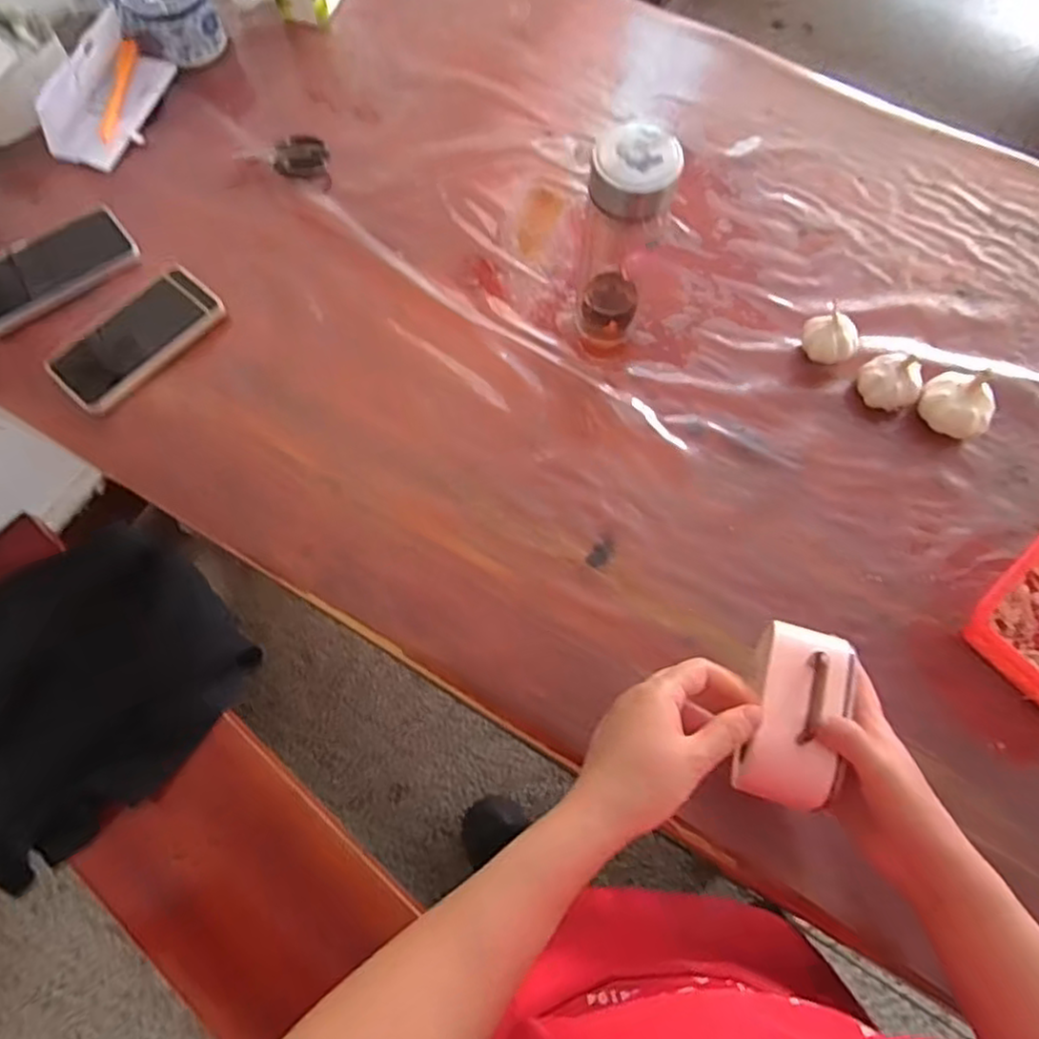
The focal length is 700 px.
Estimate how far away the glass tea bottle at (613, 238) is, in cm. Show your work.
Endpoints: (655, 124), (584, 337)
True size: about 19.0 cm
Size in pixels = sqrt((655 - 584)^2 + (337 - 124)^2) = 225 px
Distance = focal length * true size / size in pixels = 700 * 19.0 / 225 = 59.1 cm
